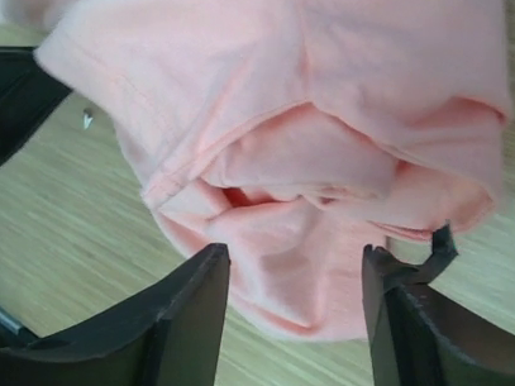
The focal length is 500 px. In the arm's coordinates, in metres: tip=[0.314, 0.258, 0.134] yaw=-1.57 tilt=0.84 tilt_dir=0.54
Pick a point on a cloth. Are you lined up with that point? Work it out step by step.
Cloth: at (291, 56)
Spot straight below the gripper: (372, 219)
Gap right in the picture: about -0.024 m
Gap up in the picture: about 0.063 m
Picture right, in the arm's axes = (cos(yaw), sin(yaw)) = (cos(-1.57), sin(-1.57)) = (0.001, -1.000)
Picture up, in the arm's axes = (-sin(yaw), cos(yaw)) = (1.000, 0.001)
Move = gap right * picture right + gap up * picture up = -0.024 * (0.001, -1.000) + 0.063 * (1.000, 0.001) = (0.063, 0.024) m
Goal = tip + move = (0.314, 0.258) + (0.063, 0.024) = (0.377, 0.282) m
Length of the move = sqrt(0.063^2 + 0.024^2) = 0.067 m
Lined up (within 0.02 m)? 0.067 >= 0.02, so no
